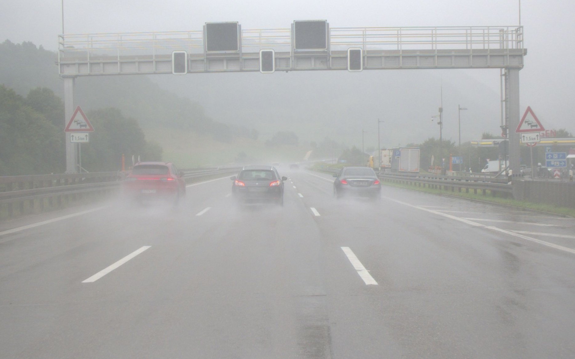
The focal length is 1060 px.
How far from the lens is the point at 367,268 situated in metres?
15.7

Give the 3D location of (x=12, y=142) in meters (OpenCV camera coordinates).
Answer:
(-10.54, -1.42, 40.42)

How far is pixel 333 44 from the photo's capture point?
4465 cm

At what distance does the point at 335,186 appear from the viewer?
45.0 metres

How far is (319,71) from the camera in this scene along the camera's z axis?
44.8 meters

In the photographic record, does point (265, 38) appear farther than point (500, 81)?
Yes

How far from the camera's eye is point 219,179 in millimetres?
44870

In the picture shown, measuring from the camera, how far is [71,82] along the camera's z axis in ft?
134

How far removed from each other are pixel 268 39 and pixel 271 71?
53.8 inches

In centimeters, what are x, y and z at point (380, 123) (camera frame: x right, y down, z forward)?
(396, -237, 4481)

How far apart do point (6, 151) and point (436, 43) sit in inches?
722

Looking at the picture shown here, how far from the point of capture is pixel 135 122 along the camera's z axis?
41.2 meters

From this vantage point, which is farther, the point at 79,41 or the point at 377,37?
the point at 377,37

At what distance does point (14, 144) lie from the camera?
40458mm

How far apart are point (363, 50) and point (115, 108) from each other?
10892mm

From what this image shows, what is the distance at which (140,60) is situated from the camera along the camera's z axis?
44.8m

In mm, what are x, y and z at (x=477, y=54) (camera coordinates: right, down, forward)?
(8121, -5313, 45042)

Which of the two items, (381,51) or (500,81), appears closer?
(500,81)

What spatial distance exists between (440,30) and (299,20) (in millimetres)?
6020

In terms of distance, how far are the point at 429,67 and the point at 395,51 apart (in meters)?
1.62

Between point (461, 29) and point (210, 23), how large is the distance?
34.8 feet
